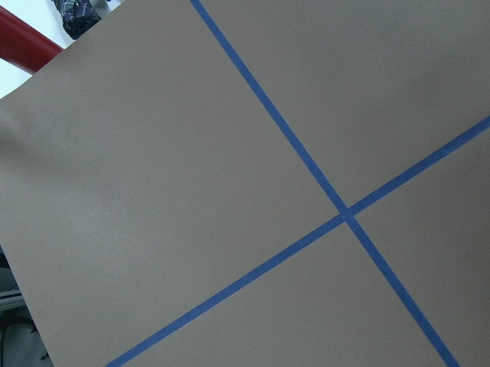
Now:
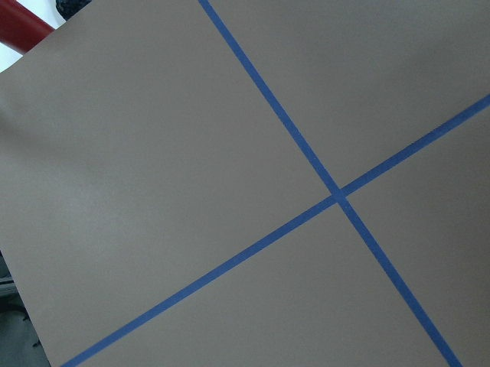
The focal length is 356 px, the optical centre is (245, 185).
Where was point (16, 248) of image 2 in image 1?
[27, 268]
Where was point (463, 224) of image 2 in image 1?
[472, 242]
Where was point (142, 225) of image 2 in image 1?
[151, 244]
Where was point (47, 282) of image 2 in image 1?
[58, 301]
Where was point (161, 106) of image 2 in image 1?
[168, 126]
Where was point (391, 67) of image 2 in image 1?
[397, 86]
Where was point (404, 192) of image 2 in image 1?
[412, 210]
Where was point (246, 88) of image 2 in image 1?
[253, 107]
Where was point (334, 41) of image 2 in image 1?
[340, 60]
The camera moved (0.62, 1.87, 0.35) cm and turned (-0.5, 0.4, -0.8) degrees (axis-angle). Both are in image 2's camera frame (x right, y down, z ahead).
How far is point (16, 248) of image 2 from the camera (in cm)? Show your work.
Match in image 1: (27, 268)
Lens distortion: small
Corrected for the turn = (27, 268) rotated by (0.5, -0.4, 0.8) degrees = (23, 262)
Disparity in y = 262 - 248 = 14 px
Pixels from centre = 262 - 185 = 77 px
Depth = (focal length * move down - pixels from centre * move ahead) / disparity = (356 * 1.87 - 77 * 0.35) / 14 = (665.72 - 26.95) / 14 = 638.77 / 14 = 45.6 cm
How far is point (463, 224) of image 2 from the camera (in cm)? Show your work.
Match in image 1: (472, 242)
Lens distortion: small
Corrected for the turn = (472, 242) rotated by (0.5, -0.4, 0.8) degrees = (467, 242)
Disparity in y = 242 - 224 = 18 px
Pixels from centre = 242 - 185 = 57 px
Depth = (focal length * move down - pixels from centre * move ahead) / disparity = (356 * 1.87 - 57 * 0.35) / 18 = (665.72 - 19.95) / 18 = 645.77 / 18 = 35.9 cm
